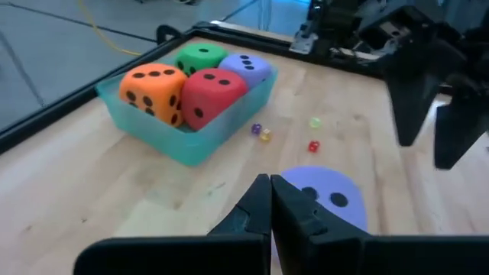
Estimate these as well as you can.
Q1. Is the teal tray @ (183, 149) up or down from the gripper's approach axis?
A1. For pointing at the teal tray @ (183, 149), the required vertical shift in the gripper's own frame is down.

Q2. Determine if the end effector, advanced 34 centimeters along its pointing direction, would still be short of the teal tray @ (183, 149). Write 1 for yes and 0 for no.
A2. 0

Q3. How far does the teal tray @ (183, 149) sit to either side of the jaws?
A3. Estimate: 9.1 centimeters left.

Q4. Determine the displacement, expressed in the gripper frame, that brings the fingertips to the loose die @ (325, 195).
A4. You'd move 6.2 centimeters right, 7.0 centimeters down and 10.2 centimeters forward.

